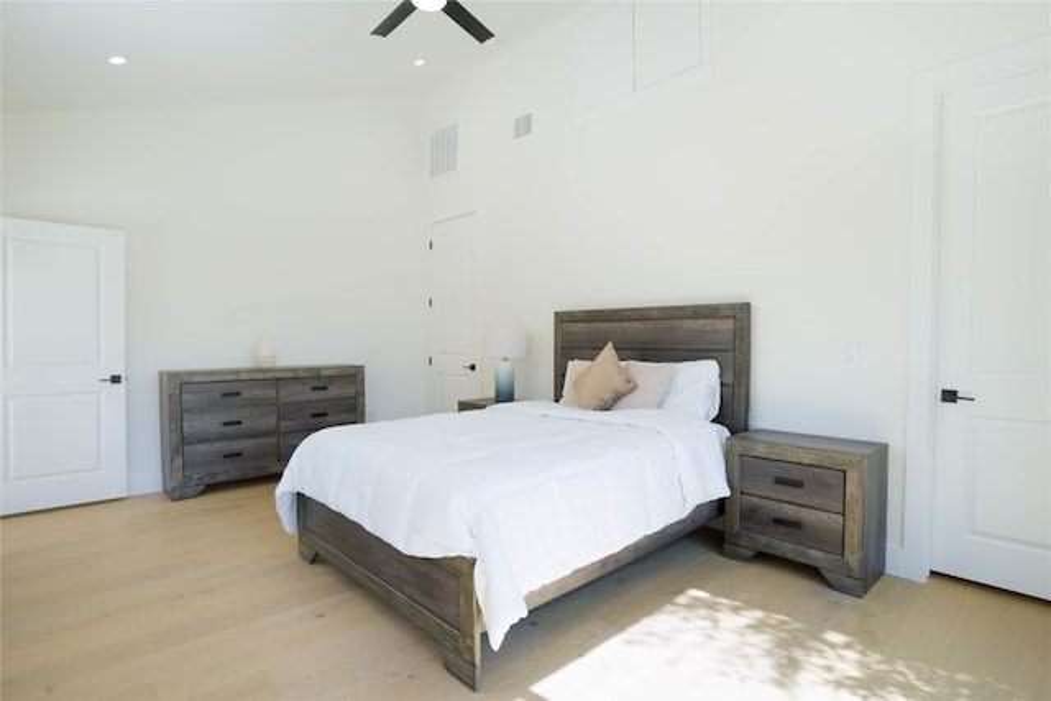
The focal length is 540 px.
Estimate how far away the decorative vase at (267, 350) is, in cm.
480.9
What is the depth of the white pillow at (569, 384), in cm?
387.4
